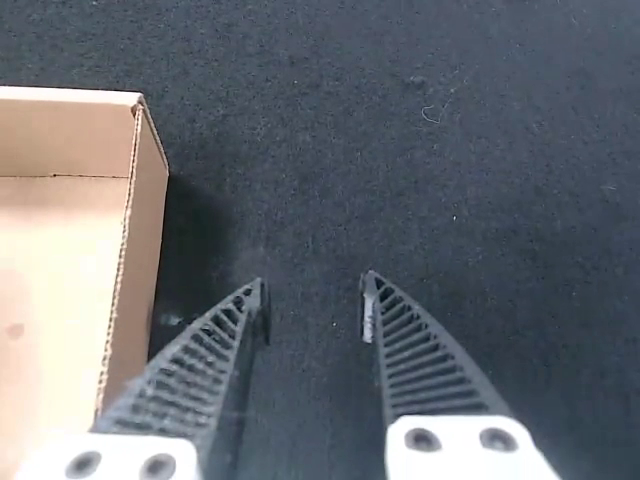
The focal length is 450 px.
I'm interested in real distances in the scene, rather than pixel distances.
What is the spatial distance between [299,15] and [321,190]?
0.379ft

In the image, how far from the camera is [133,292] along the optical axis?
15.7 centimetres

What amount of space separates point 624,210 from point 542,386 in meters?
0.101

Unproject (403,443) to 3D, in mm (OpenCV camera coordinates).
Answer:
(16, 38, 84)

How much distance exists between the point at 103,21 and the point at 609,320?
29.4 centimetres

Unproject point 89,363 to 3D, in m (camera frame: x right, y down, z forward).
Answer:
(-0.087, 0.050, 0.177)

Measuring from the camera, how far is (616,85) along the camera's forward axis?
10.07 inches

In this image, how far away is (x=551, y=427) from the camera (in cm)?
18.0

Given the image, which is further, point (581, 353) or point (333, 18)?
point (333, 18)

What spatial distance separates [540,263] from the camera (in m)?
0.208

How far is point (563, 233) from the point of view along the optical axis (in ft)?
0.705

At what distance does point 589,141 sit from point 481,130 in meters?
0.057

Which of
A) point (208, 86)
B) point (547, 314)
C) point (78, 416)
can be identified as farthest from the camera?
point (208, 86)

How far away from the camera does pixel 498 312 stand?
198 mm

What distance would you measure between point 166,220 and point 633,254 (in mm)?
217

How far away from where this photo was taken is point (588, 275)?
20.7 centimetres

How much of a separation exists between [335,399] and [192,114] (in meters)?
0.152

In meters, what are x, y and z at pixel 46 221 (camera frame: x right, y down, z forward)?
(-0.117, -0.006, 0.199)

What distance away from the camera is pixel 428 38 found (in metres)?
0.262

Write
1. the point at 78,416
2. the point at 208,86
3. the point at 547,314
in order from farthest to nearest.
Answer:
the point at 208,86, the point at 547,314, the point at 78,416

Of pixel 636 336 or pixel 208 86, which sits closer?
pixel 636 336

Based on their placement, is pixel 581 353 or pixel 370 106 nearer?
pixel 581 353

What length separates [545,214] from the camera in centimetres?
21.9
